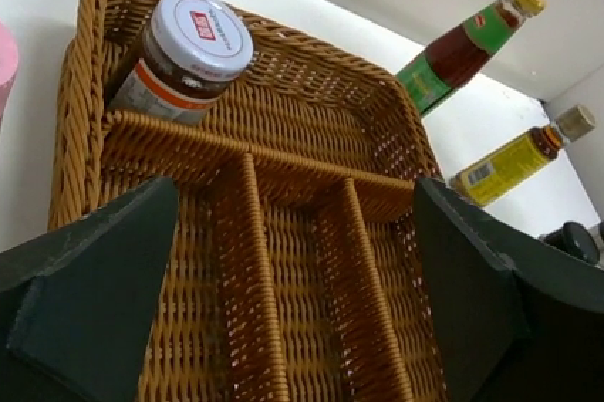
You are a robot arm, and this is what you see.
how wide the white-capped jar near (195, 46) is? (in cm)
approximately 5.5 cm

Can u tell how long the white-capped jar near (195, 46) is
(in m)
approximately 0.079 m

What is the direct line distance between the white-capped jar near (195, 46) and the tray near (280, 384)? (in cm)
approximately 17.9 cm

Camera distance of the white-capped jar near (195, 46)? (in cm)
approximately 30.3 cm

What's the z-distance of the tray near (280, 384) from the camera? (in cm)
approximately 26.6 cm

